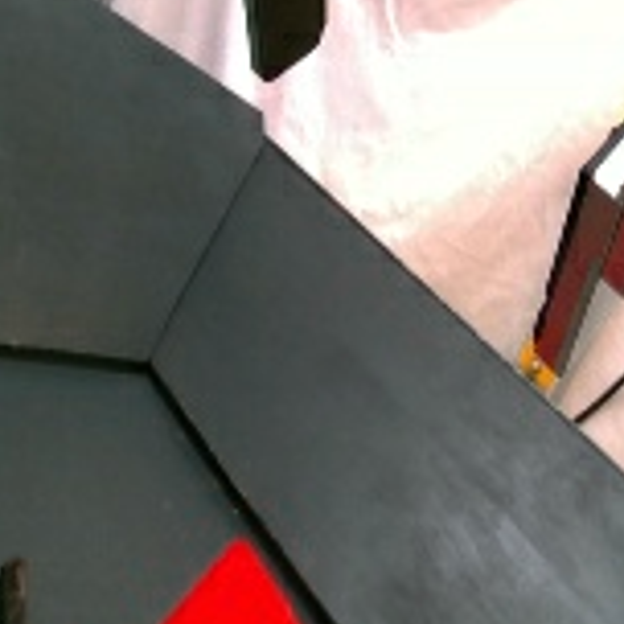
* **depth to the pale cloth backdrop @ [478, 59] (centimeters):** 64.0
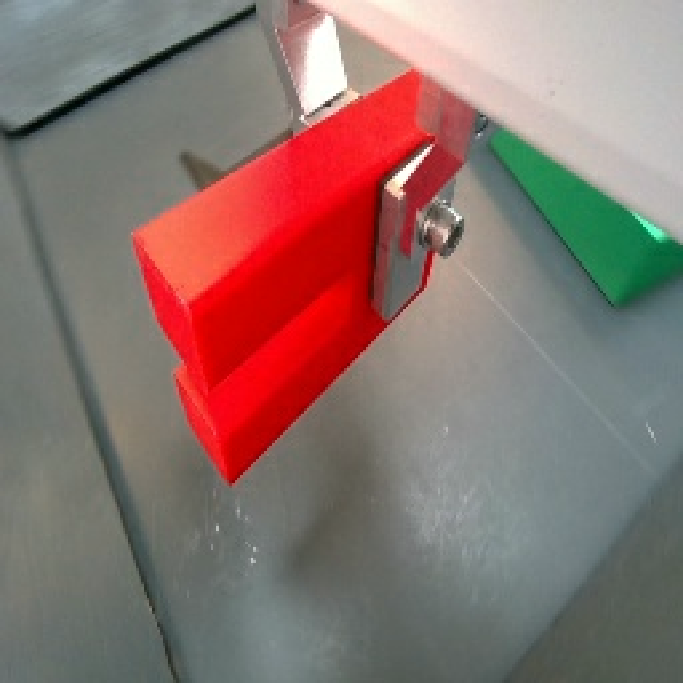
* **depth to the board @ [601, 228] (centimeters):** 26.6
